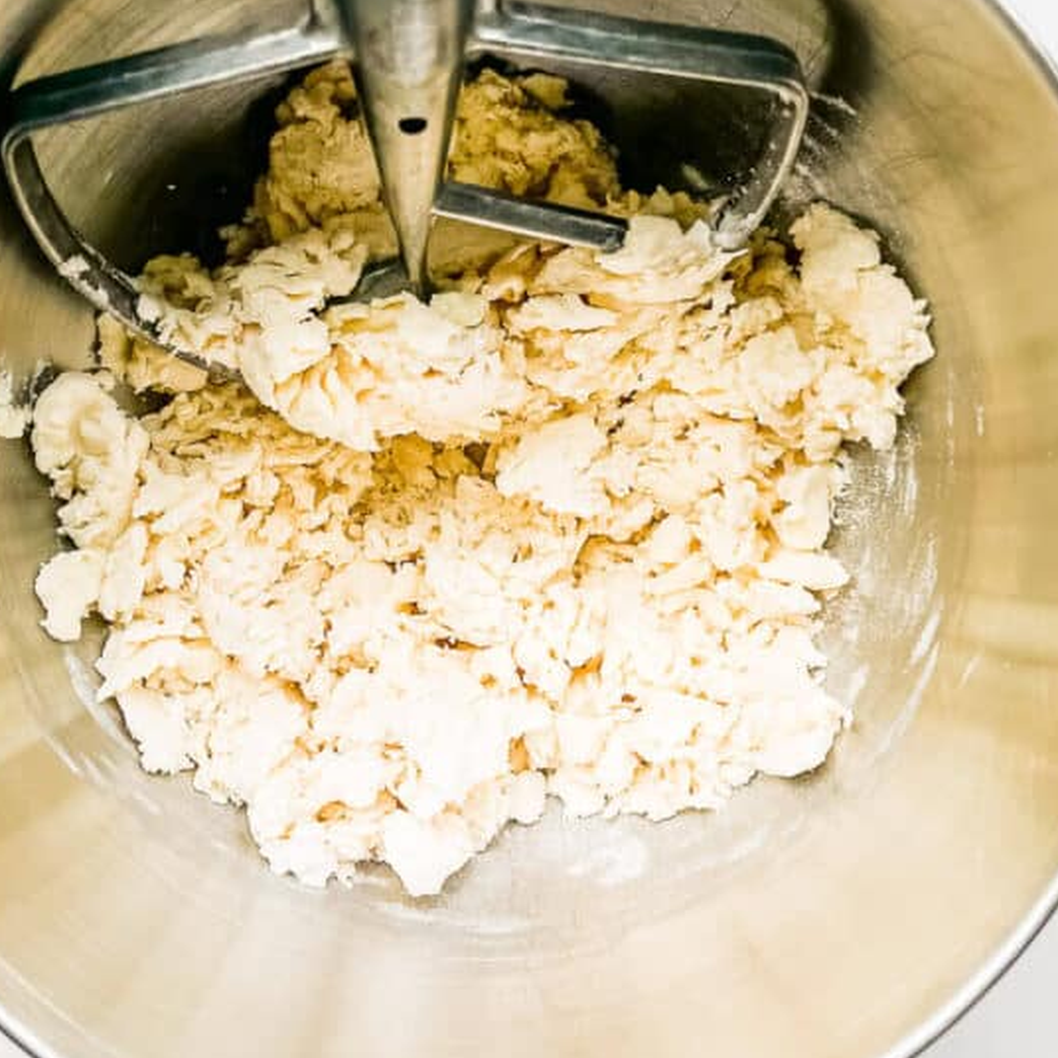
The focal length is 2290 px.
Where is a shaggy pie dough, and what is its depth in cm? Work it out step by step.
Location: (474, 502)
Edge pixels: (46, 622), (926, 356)
Size in pixels = √((926 - 46)² + (622 - 356)²) = 919 px
Real size ≈ 16.6 cm
Distance = focal length × real size / size in pixels = 2290 × 16.6 / 919 = 41.4 cm
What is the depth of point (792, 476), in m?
0.41
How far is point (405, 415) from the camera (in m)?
0.41
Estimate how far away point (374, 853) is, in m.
0.41
